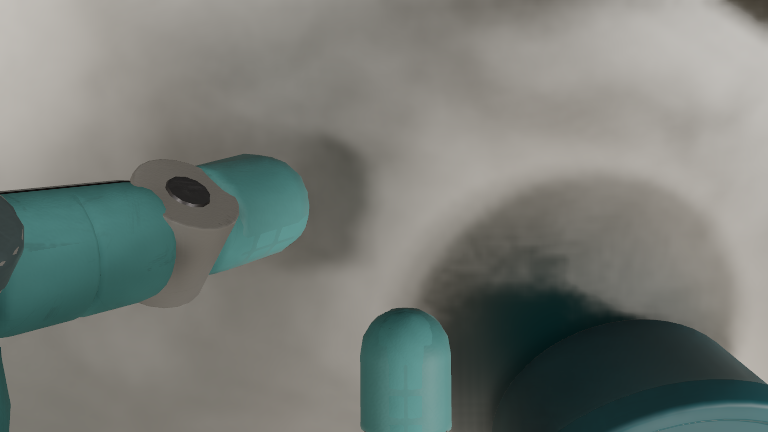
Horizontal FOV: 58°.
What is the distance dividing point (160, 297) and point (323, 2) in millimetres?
81

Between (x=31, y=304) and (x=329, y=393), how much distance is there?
133 millimetres

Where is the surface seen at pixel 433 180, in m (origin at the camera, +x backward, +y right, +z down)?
(-0.187, 0.013, -0.010)

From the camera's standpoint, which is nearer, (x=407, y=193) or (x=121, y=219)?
(x=121, y=219)

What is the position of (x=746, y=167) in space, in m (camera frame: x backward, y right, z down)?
(-0.192, 0.101, -0.014)

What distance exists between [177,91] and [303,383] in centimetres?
9.8

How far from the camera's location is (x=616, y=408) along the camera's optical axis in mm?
170

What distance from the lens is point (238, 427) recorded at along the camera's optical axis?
222 mm

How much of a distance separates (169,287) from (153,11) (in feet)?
0.24

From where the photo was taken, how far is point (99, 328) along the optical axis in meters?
0.20

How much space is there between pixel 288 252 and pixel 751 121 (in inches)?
5.17

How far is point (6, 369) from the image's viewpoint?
205mm

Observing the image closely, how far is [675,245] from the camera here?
202 millimetres

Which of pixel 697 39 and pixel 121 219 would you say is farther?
pixel 697 39

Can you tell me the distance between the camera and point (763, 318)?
217 mm

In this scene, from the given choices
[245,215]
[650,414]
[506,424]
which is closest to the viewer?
[245,215]

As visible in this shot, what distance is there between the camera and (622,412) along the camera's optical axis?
0.17m

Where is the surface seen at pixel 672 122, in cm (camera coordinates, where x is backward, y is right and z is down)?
(-18.5, 7.7, -2.5)

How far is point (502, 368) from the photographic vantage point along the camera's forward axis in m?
0.22

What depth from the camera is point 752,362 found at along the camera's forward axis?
0.738 ft

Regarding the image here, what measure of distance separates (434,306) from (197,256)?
0.326 ft

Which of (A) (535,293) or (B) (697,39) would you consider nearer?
(B) (697,39)

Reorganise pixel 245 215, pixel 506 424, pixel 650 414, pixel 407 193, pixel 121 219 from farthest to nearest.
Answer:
1. pixel 506 424
2. pixel 407 193
3. pixel 650 414
4. pixel 245 215
5. pixel 121 219
